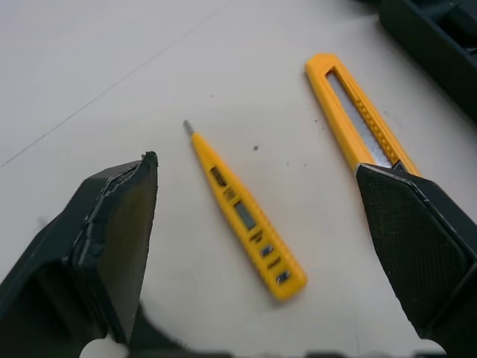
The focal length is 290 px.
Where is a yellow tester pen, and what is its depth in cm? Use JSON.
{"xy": [284, 276], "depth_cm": 13.9}
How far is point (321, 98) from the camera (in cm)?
20.1
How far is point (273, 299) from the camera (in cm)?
13.9
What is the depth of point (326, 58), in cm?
21.7
